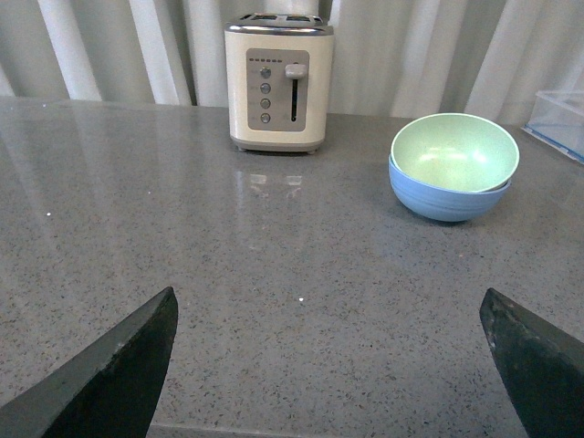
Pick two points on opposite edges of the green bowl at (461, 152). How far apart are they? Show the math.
Physical size ≈ 13.0 cm
Edges: (393, 141), (518, 161)
Size in pixels = √((518 − 393)² + (161 − 141)²) = 127 px
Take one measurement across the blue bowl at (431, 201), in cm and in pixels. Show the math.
Physical size ≈ 10.9 cm
Edges: (390, 183), (494, 204)
Size in pixels = √((494 − 390)² + (204 − 183)²) = 106 px
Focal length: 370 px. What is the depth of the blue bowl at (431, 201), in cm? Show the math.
Depth = focal length × physical size ÷ size in pixels = 370 × 10.9 ÷ 106 = 38.0 cm
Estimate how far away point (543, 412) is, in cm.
7.9
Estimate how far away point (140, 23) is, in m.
0.703
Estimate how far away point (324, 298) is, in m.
0.307
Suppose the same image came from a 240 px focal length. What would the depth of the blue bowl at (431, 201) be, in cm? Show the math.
Depth = focal length × physical size ÷ size in pixels = 240 × 10.9 ÷ 106 = 24.7 cm
